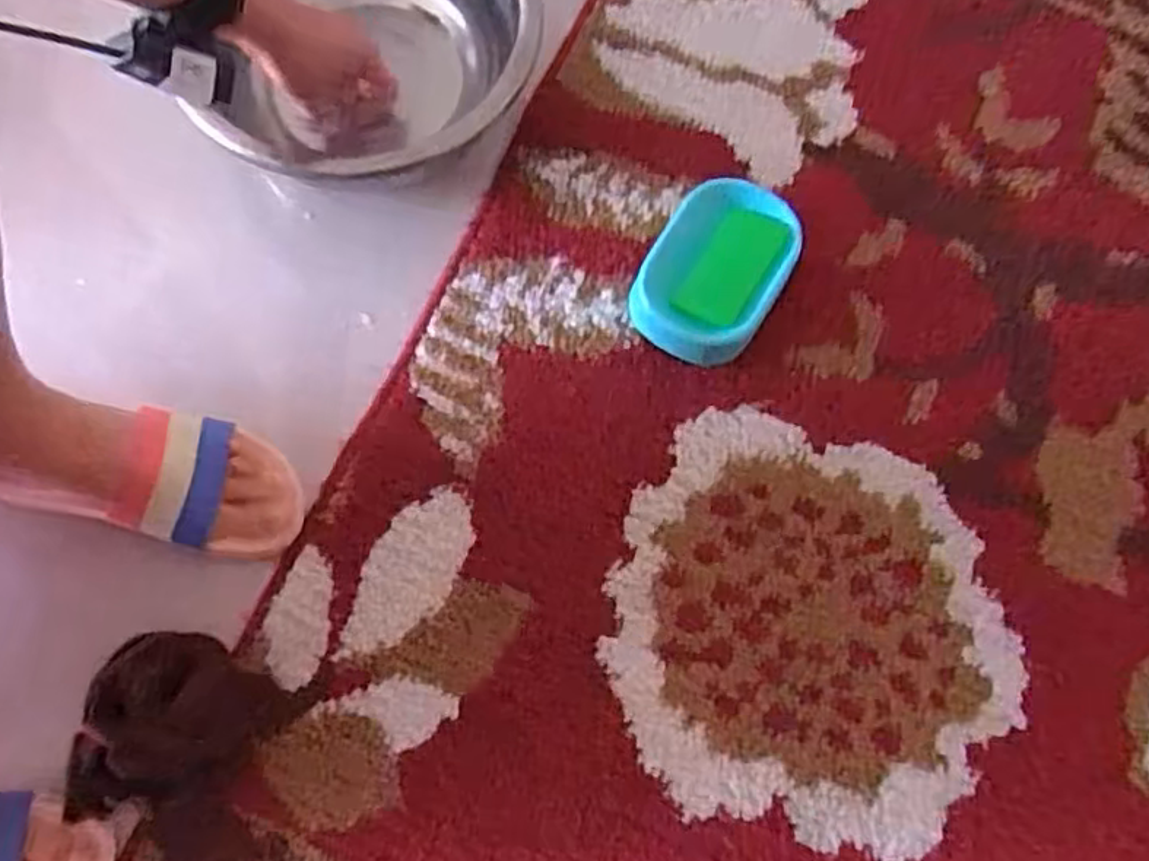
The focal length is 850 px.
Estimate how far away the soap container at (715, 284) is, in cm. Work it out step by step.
Edge pixels: (767, 190), (664, 354)
Physical span ≈ 15.3 cm
Span in the image = √((767 - 664)² + (354 - 190)²) = 194 px
Depth = focal length · physical span / span in the image = 850 · 15.3 / 194 = 67.0 cm
